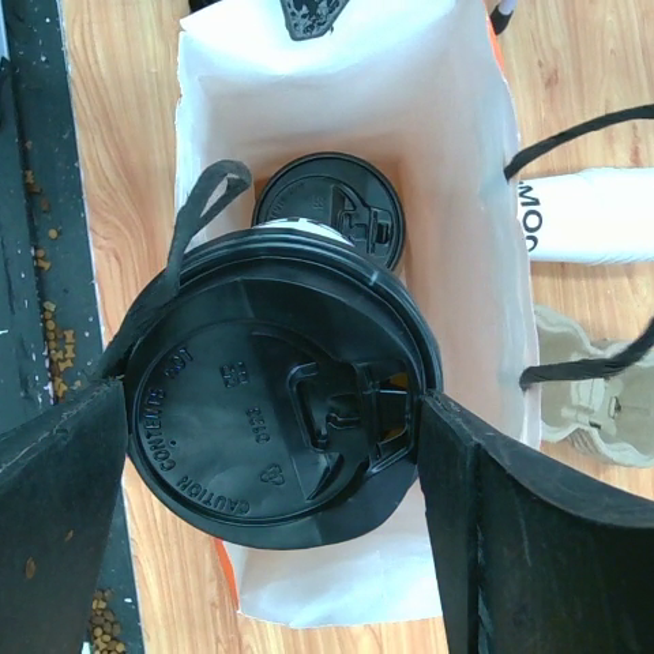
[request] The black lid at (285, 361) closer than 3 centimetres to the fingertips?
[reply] Yes.
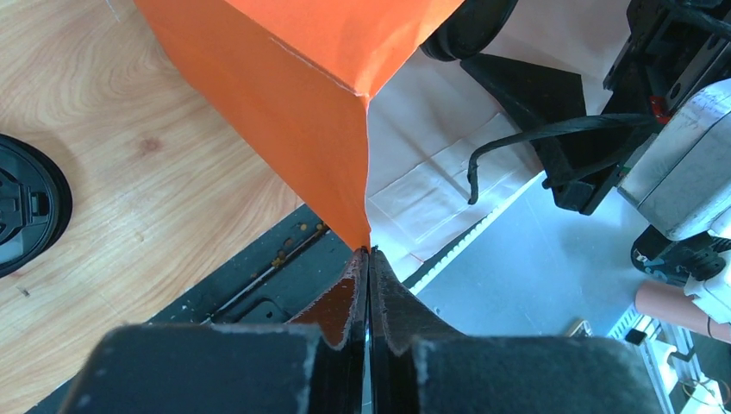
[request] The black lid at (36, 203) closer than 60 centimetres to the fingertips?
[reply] Yes.
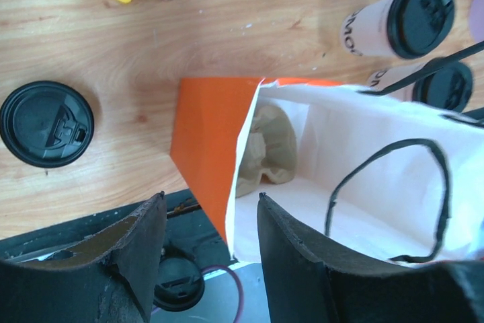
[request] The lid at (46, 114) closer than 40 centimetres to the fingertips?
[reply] Yes.
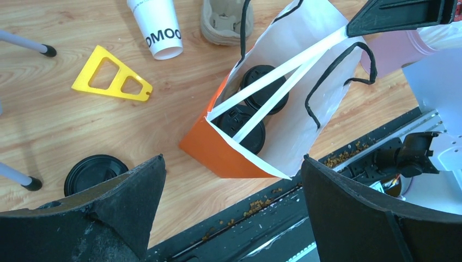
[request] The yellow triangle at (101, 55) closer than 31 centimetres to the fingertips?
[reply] No.
